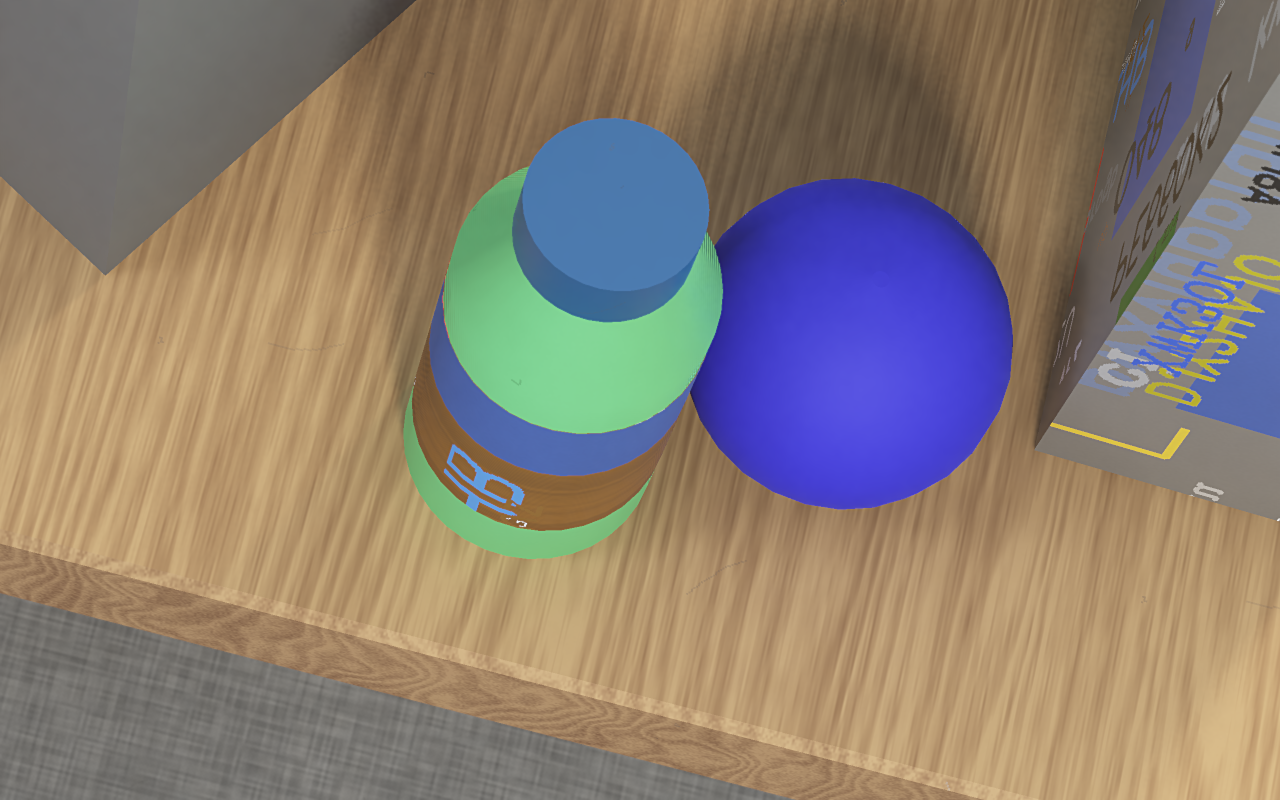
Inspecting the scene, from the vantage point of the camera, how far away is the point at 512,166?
0.850 metres

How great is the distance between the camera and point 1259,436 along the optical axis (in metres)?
0.816

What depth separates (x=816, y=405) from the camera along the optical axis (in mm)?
789

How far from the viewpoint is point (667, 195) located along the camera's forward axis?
737 mm

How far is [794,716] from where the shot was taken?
82.0 cm

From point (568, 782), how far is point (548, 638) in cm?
67.6

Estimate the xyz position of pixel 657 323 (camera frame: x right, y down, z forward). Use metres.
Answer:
(0.003, -0.012, 0.748)

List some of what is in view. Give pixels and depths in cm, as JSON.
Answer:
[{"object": "ball", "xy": [853, 344], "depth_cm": 78.7}]

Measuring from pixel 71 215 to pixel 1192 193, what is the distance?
20.4 cm

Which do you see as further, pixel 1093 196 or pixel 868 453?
pixel 1093 196

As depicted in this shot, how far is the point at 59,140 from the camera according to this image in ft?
2.621

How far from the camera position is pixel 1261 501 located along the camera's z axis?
2.759ft

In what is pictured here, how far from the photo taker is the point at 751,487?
83.4 cm

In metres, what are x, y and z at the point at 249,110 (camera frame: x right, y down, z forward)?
(-0.070, -0.052, 0.825)

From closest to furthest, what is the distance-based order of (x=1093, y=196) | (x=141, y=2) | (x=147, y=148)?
(x=141, y=2) → (x=147, y=148) → (x=1093, y=196)

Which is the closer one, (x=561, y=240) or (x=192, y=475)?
(x=561, y=240)

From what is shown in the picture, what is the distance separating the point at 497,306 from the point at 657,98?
0.394 feet

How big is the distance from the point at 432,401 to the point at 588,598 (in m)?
0.053
